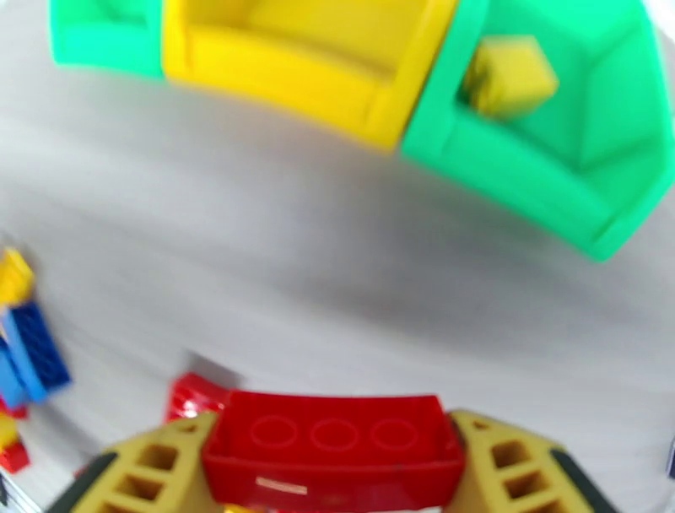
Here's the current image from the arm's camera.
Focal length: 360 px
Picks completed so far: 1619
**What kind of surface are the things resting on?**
They are on a plain, light grey surface.

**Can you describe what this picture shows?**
A gripper holds a red toy brick in front of a row of green and yellow bins, with more colourful bricks scattered nearby.

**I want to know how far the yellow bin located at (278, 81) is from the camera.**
Roughly 5.2 inches

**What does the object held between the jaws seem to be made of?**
Shiny hard plastic

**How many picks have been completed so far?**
So far, 1619 picks have been completed.

